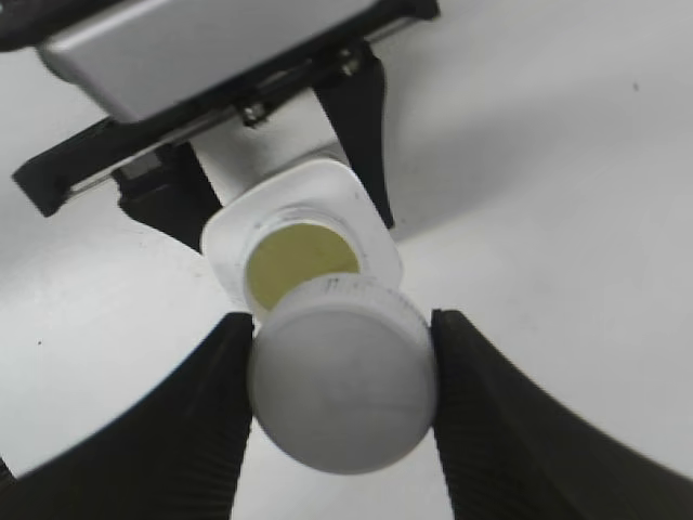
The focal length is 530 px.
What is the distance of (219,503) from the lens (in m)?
0.090

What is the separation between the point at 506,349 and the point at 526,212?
7.2cm

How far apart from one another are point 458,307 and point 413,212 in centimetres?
5.5

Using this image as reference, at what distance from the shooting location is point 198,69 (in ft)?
0.349

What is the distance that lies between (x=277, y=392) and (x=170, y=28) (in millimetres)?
72

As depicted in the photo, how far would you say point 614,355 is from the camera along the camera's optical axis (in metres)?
0.277

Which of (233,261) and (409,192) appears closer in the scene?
(233,261)

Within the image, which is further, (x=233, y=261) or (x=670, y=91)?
(x=670, y=91)

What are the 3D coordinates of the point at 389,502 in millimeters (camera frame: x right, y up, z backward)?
(22, -143, -293)

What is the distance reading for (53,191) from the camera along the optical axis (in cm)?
18.9

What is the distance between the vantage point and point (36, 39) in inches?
3.83

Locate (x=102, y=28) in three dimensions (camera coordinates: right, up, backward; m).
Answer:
(-0.044, 0.038, -0.096)

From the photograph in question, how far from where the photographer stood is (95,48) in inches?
3.86

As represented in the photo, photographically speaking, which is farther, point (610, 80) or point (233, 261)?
point (610, 80)

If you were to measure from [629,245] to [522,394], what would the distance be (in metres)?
0.218

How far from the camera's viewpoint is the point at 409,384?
100mm

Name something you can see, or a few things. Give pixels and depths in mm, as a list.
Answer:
- cap (343, 388): 102 mm

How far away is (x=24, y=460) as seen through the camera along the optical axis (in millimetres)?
294
